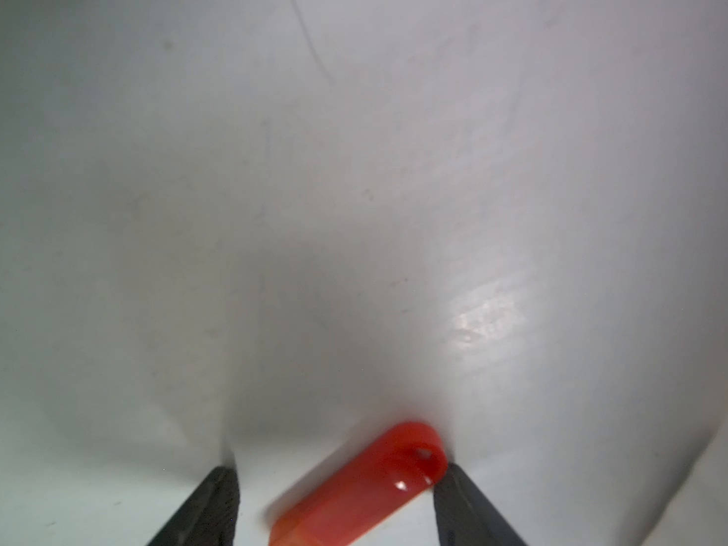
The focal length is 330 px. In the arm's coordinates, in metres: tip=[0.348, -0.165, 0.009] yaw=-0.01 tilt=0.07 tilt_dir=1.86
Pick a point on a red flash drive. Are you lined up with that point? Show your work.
Red flash drive: pixel (358, 501)
Going straight down, the gripper lands at: (342, 481)
Offset right in the picture ≈ 0.004 m
Offset up in the picture ≈ 0.000 m
Picture right, in the arm's axes = (cos(yaw), sin(yaw)) = (cos(-0.01), sin(-0.01)) = (1.000, -0.010)
Picture up, in the arm's axes = (-sin(yaw), cos(yaw)) = (0.010, 1.000)
Move = offset right · picture right + offset up · picture up = 0.004 · (1.000, -0.010) + 0.000 · (0.010, 1.000) = (0.004, 0.000) m
Goal = tip + move = (0.348, -0.165) + (0.004, 0.000) = (0.352, -0.165) m
Distance to move = √(0.004² + 0.000²) = 0.004 m
Lined up (within 0.02 m)? 0.004 < 0.02, so yes
